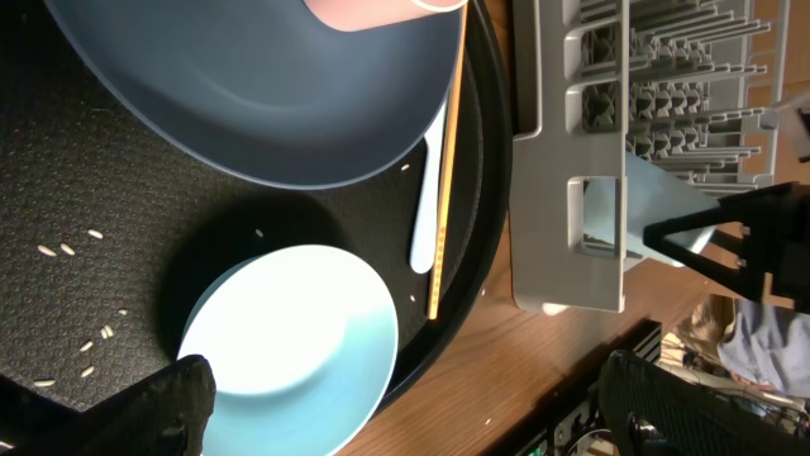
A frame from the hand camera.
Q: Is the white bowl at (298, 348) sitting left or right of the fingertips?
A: left
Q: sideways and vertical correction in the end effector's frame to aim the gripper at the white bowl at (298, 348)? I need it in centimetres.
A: 6.7 left and 10.5 down
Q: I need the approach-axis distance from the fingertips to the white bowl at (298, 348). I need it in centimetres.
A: 12.3
